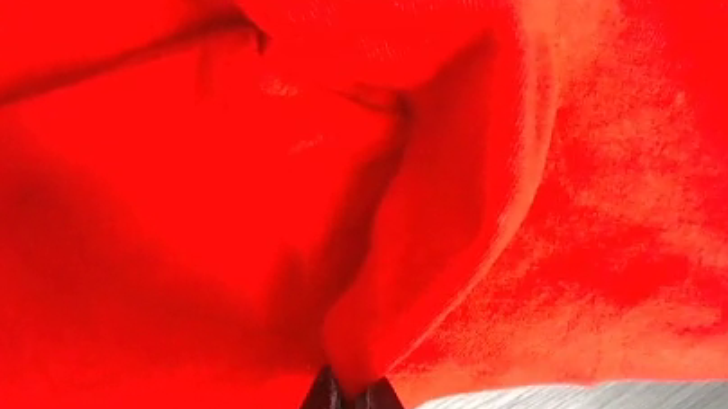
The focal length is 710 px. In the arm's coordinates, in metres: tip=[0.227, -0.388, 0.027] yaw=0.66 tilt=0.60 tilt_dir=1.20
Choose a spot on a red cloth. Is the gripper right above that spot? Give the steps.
Red cloth: pixel (161, 137)
Spot straight below the gripper: (332, 358)
Offset right in the image: about -0.030 m
Offset up in the image: about 0.058 m
Image right, in the arm's axes = (cos(yaw), sin(yaw)) = (cos(0.66), sin(0.66)) = (0.790, 0.613)
Image up, in the arm's axes = (-sin(yaw), cos(yaw)) = (-0.613, 0.790)
Move = offset right * image right + offset up * image up = -0.030 * (0.790, 0.613) + 0.058 * (-0.613, 0.790) = (-0.059, 0.027) m
Goal = tip + move = (0.227, -0.388) + (-0.059, 0.027) = (0.168, -0.361) m
Length of the move = sqrt((-0.059)^2 + 0.027^2) = 0.065 m
Lined up (within 0.02 m)? 0.065 >= 0.02, so no
